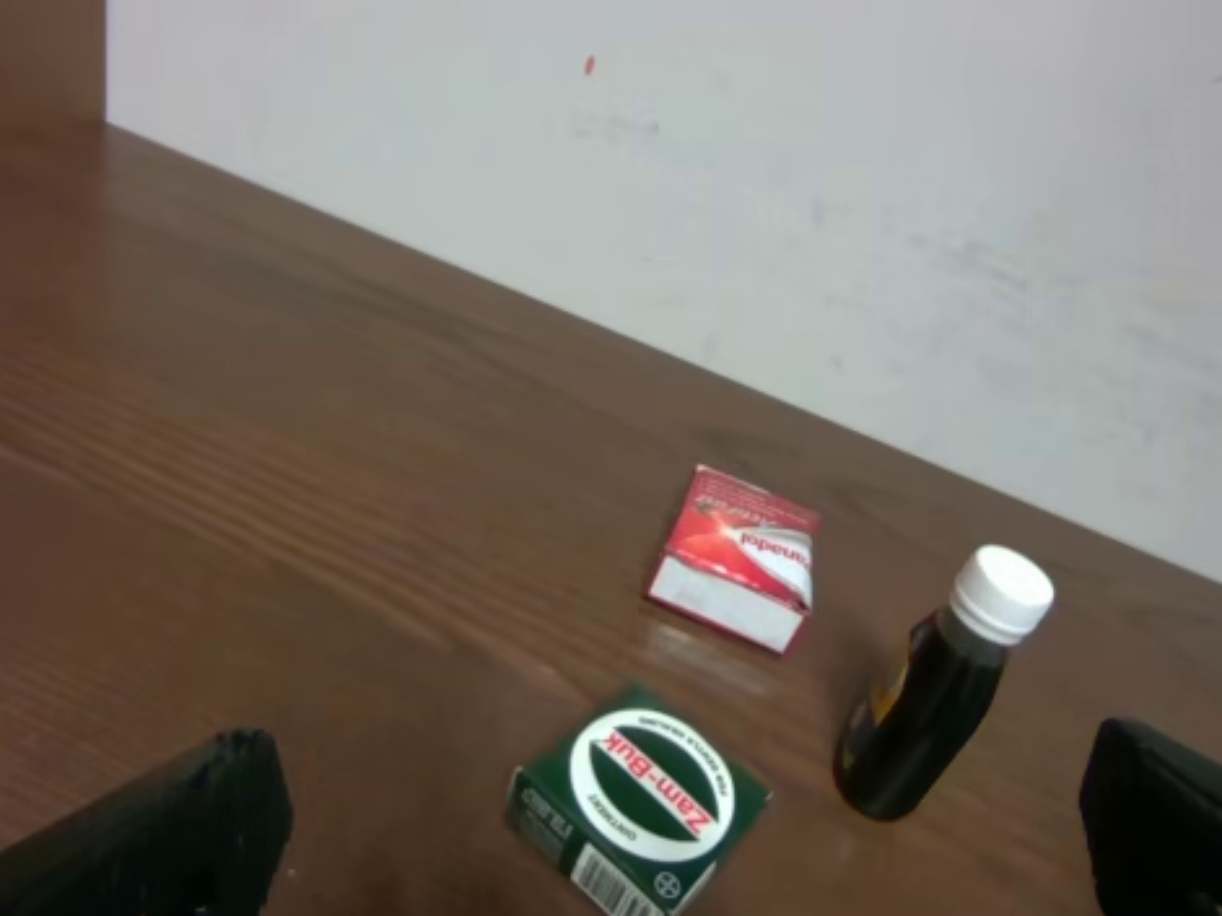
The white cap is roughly 3 cm across.
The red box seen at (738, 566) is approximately 7 cm in width.
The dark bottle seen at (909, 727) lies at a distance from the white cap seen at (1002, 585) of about 6 cm.
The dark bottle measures 3 cm across.
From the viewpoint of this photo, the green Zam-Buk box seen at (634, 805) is 26 cm away.
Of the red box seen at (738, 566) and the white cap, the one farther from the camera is the red box.
